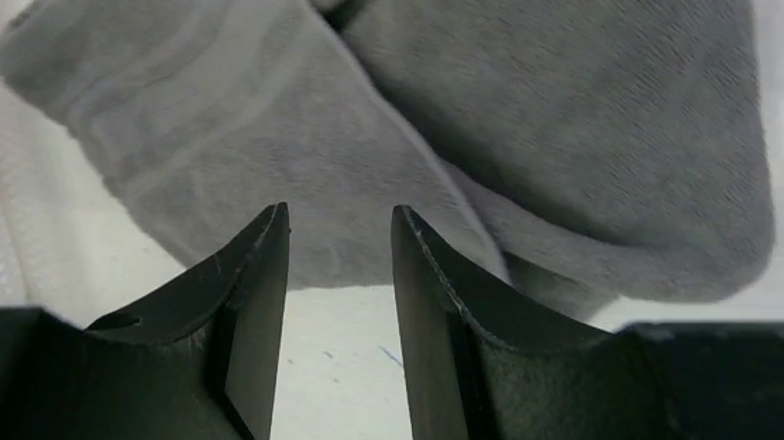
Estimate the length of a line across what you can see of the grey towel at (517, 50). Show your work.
True span: about 13.4 cm
Endpoints: (365, 66), (751, 26)
Span in the image = sqrt((751 - 365)^2 + (66 - 26)^2) = 388 px
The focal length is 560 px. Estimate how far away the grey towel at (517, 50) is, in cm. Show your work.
Depth = focal length * true span / span in the image = 560 * 13.4 / 388 = 19.3 cm
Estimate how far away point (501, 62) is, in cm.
19.9
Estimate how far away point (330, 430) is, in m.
0.353
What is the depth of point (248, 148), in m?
0.258
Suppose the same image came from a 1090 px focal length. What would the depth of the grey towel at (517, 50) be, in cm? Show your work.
Depth = focal length * true span / span in the image = 1090 * 13.4 / 388 = 37.6 cm
